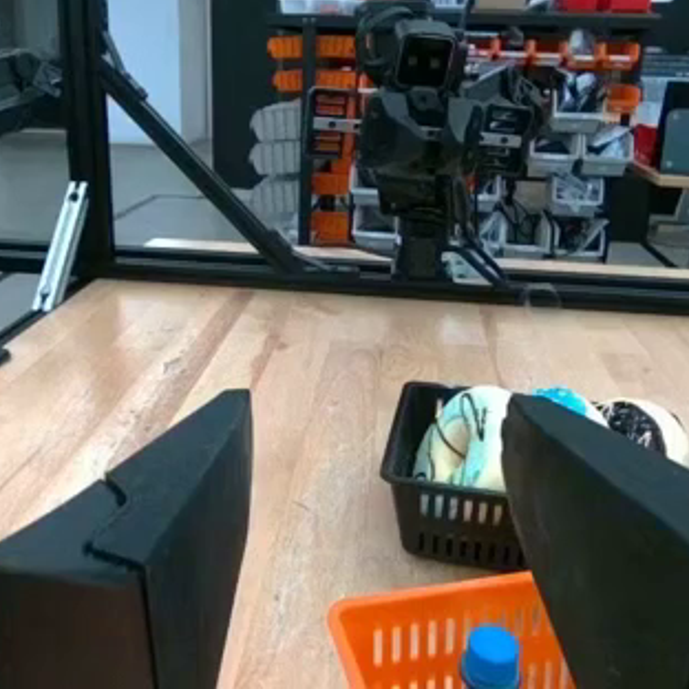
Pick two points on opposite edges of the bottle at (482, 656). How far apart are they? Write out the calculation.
True size ≈ 1.7 cm
Opposite edges: (462, 656), (517, 656)
Apparent size = 517 − 462 = 55 px
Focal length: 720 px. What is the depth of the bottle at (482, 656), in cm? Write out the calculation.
Depth = focal length × true size ÷ apparent size = 720 × 1.7 ÷ 55 = 22.3 cm
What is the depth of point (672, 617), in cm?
6.4
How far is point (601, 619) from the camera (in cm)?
7.7
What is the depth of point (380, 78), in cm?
61.4
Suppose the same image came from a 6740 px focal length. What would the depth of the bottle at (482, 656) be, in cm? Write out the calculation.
Depth = focal length × true size ÷ apparent size = 6740 × 1.7 ÷ 55 = 208.3 cm
